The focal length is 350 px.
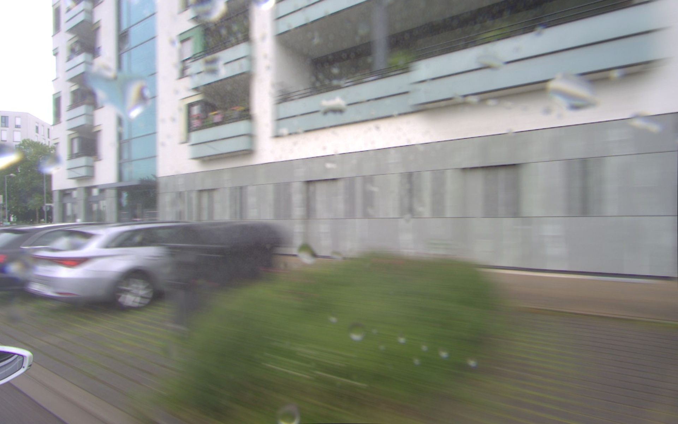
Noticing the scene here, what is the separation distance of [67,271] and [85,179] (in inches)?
747

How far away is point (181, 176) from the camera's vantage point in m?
15.6

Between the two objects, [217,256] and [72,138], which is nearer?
[217,256]

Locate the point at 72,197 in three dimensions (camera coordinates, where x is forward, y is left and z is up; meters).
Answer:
(22.01, 16.92, 1.28)

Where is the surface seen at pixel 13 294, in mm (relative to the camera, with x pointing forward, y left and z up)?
(7172, 6752, -1506)

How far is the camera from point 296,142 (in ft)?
39.6

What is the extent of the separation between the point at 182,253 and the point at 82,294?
2.62m

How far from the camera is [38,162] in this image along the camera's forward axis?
6094 centimetres

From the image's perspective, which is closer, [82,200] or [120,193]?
[120,193]

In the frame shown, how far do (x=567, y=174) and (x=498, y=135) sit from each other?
1.78 m

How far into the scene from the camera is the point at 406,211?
1002 cm

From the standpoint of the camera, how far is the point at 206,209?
14869 mm

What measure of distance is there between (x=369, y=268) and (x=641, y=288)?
5.70 meters

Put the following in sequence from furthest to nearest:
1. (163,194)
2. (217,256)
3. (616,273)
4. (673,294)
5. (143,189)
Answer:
(143,189) > (163,194) > (616,273) > (673,294) > (217,256)

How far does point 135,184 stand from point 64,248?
12.1 meters

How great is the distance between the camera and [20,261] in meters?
6.53

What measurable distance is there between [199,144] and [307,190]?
212 inches

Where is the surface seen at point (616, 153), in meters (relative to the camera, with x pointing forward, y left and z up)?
(7.44, -5.94, 1.35)

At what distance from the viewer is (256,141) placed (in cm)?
1305

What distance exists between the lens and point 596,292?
637 cm

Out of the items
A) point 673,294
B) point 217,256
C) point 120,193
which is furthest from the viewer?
point 120,193

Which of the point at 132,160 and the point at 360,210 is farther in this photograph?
the point at 132,160

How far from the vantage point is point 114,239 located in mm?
5885
